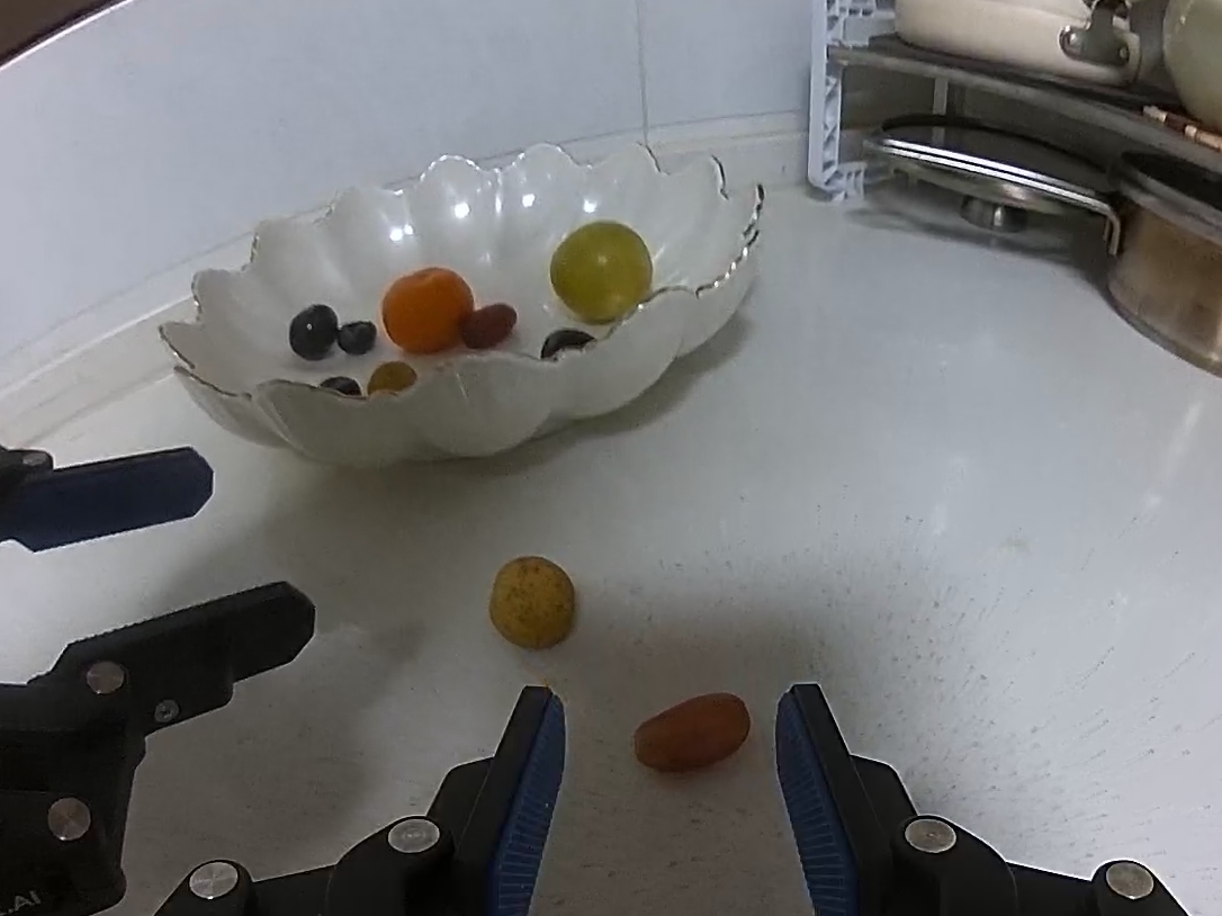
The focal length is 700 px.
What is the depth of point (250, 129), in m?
0.32
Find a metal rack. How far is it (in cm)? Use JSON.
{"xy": [850, 35], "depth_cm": 39.4}
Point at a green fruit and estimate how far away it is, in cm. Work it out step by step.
Location: (600, 269)
Endpoints: (562, 299), (642, 240)
Span in the image = sqrt((642 - 562)**2 + (299 - 240)**2) = 99 px
True span ~ 4.6 cm
Depth = focal length * true span / span in the image = 700 * 4.6 / 99 = 32.5 cm
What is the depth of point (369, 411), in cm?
20.1
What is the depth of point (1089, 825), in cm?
14.6
